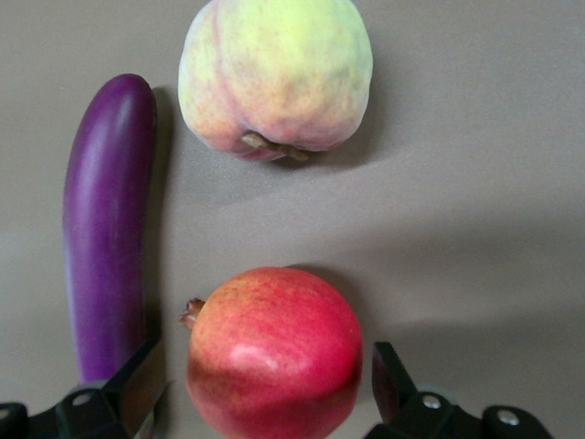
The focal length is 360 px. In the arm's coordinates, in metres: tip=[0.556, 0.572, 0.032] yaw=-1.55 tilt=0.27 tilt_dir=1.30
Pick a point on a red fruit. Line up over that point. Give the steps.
Red fruit: pixel (274, 352)
Where the gripper would land: (271, 349)
Offset right in the image ≈ 0.013 m
Offset up in the image ≈ 0.014 m
Image right, in the arm's axes = (cos(yaw), sin(yaw)) = (cos(-1.55), sin(-1.55)) = (0.021, -1.000)
Image up, in the arm's axes = (-sin(yaw), cos(yaw)) = (1.000, 0.021)
Move = offset right × image right + offset up × image up = 0.013 × (0.021, -1.000) + 0.014 × (1.000, 0.021) = (0.014, -0.013) m
Goal = tip + move = (0.556, 0.572) + (0.014, -0.013) = (0.570, 0.559) m
Length of the move = √(0.014² + (-0.013)²) = 0.019 m
Already lined up (within 0.02 m)? 0.019 < 0.02, so yes
